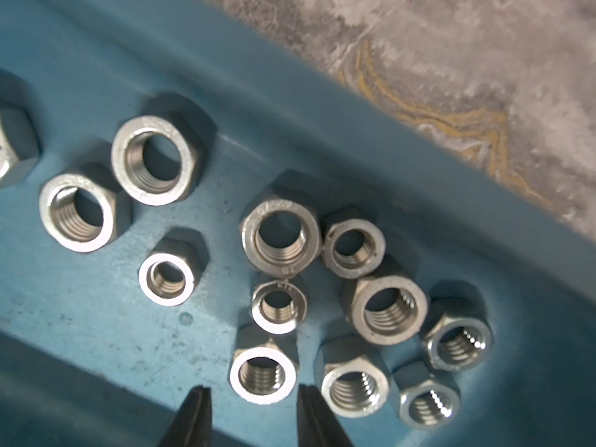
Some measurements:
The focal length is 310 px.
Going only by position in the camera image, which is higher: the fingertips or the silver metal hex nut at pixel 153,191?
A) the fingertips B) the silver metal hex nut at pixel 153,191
B
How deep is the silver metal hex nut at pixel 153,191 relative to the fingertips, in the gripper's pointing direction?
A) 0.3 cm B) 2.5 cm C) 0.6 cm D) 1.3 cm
B
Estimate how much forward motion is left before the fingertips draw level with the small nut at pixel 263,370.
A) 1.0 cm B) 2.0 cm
B
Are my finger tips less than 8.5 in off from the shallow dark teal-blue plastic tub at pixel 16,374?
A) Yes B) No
A
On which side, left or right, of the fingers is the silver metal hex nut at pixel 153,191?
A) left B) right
A
